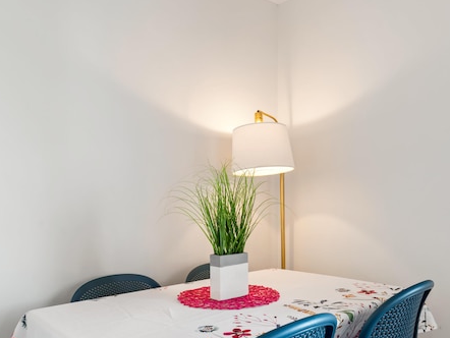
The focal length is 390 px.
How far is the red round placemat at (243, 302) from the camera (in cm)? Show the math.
Edges: (177, 299), (279, 296)
True span ≈ 40.0 cm
Span in pixels = √((279 − 177)² + (299 − 296)²) = 102 px
Depth = focal length × true span ÷ span in pixels = 390 × 40.0 ÷ 102 = 152.9 cm
